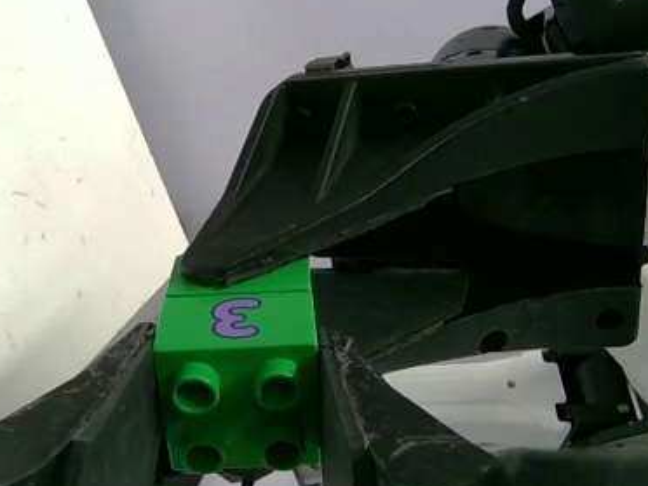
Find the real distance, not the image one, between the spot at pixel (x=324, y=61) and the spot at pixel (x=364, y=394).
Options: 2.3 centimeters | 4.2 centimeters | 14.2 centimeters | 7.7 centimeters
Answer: 14.2 centimeters
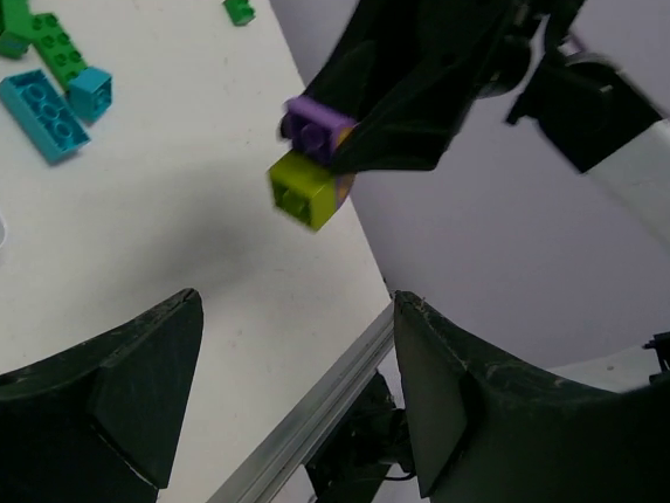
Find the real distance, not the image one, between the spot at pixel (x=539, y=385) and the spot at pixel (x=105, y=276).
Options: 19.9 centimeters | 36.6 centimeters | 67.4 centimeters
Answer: 36.6 centimeters
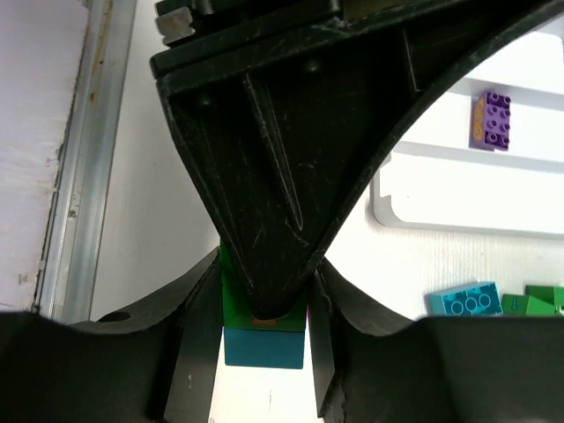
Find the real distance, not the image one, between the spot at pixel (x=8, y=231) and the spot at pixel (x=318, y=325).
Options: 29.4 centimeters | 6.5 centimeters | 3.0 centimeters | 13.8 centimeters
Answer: 29.4 centimeters
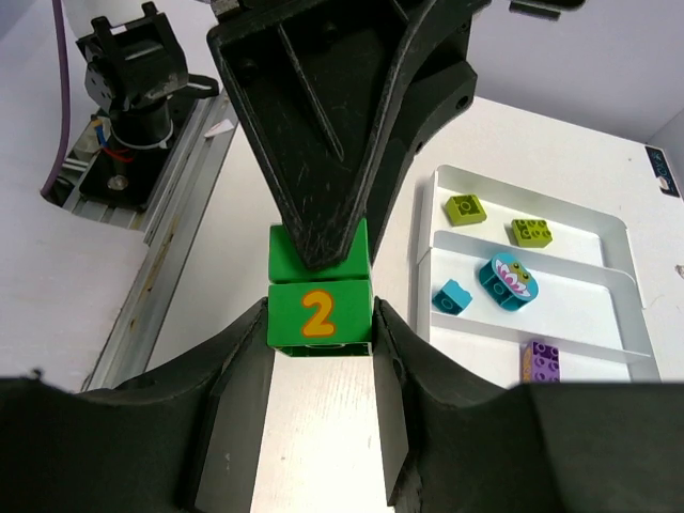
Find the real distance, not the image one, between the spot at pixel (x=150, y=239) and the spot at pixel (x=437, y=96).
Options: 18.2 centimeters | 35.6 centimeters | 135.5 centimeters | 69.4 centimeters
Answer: 35.6 centimeters
